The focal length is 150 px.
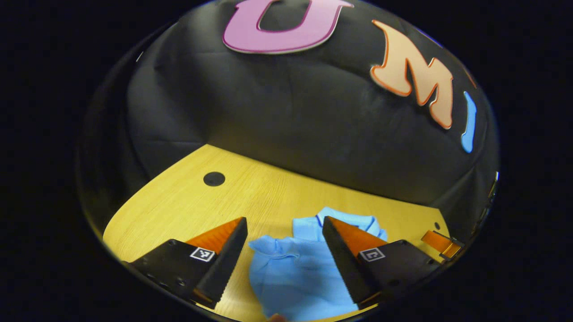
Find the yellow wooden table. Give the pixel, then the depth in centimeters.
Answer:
(268, 192), 31.1 centimeters

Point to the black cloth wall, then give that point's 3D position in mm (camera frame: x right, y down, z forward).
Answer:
(277, 112), at (-18, -121, 278)

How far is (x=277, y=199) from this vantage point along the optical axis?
299 mm

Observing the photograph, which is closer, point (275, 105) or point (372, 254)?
point (372, 254)

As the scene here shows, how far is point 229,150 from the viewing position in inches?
15.03

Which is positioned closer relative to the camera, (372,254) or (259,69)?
(372,254)

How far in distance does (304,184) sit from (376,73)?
0.336 metres

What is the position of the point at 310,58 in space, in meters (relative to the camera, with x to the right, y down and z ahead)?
(0.040, -0.205, 0.180)

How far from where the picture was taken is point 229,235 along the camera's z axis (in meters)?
0.099

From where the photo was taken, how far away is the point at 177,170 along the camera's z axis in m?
0.289

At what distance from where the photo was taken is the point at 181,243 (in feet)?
0.212

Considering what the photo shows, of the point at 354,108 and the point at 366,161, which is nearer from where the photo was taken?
the point at 354,108

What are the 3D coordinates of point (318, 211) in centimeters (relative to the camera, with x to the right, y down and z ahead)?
(7.1, 12.1, 29.5)

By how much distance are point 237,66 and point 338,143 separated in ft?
0.958

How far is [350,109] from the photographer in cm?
23.6

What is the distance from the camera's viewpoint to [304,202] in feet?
1.015

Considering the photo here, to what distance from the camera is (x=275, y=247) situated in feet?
0.654

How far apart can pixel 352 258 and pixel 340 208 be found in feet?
0.865

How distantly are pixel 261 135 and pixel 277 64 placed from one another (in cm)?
18.6

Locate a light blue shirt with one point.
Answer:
(295,273)
